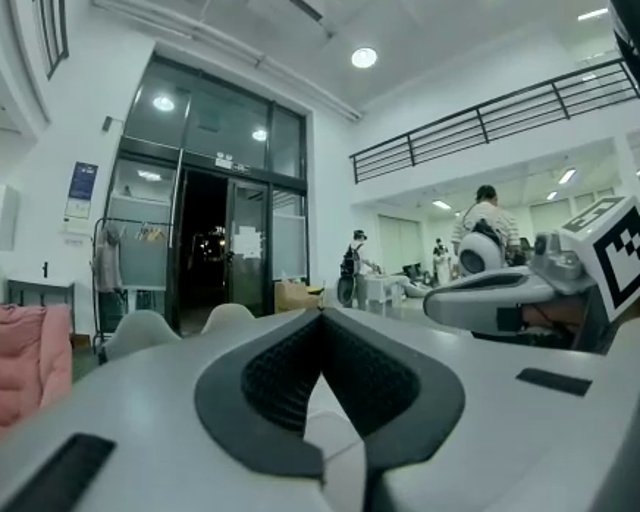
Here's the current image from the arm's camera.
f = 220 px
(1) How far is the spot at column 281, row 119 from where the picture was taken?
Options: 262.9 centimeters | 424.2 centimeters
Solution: 424.2 centimeters
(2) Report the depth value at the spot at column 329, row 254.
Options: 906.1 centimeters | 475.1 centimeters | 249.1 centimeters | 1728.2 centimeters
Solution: 475.1 centimeters
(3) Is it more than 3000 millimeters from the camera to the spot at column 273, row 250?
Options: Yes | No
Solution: Yes
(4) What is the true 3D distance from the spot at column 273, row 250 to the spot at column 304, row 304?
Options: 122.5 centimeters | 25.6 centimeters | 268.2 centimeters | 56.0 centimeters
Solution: 122.5 centimeters
